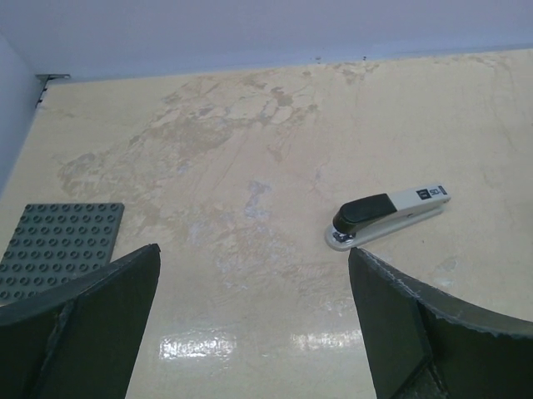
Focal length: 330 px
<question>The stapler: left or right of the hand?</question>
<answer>Right.</answer>
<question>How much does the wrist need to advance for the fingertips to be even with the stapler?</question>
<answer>13.0 centimetres.</answer>
